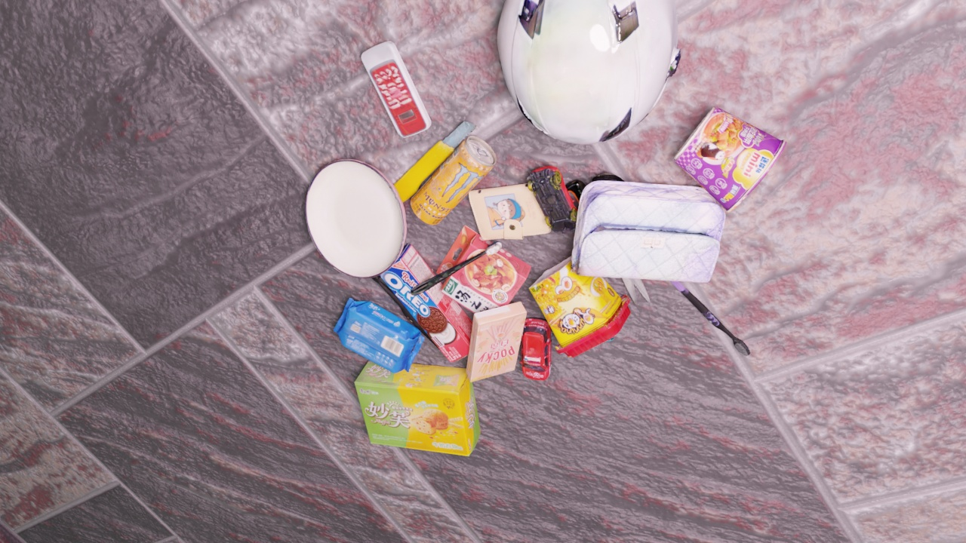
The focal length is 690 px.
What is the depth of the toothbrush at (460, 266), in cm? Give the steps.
Edges: (411, 293), (501, 244)
Actual size across the view ~ 15.9 cm
Size in pixels = sqrt((501 - 411)**2 + (293 - 244)**2) = 102 px
Distance from the camera = focal length * actual size / size in pixels = 690 * 15.9 / 102 = 107.6 cm
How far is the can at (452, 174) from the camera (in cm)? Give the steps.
Edges: (488, 144), (419, 219)
Actual size across the view ~ 15.2 cm
Size in pixels = sqrt((488 - 419)**2 + (219 - 144)**2) = 102 px
Distance from the camera = focal length * actual size / size in pixels = 690 * 15.2 / 102 = 102.8 cm
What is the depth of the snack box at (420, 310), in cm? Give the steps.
Edges: (395, 261), (468, 352)
Actual size across the view ~ 19.6 cm
Size in pixels = sqrt((468 - 395)**2 + (352 - 261)**2) = 117 px
Distance from the camera = focal length * actual size / size in pixels = 690 * 19.6 / 117 = 115.6 cm
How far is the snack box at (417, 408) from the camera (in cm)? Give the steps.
Edges: (361, 408), (477, 408)
Actual size across the view ~ 21.6 cm
Size in pixels = 477 - 361 = 116 px
Distance from the camera = focal length * actual size / size in pixels = 690 * 21.6 / 116 = 128.5 cm
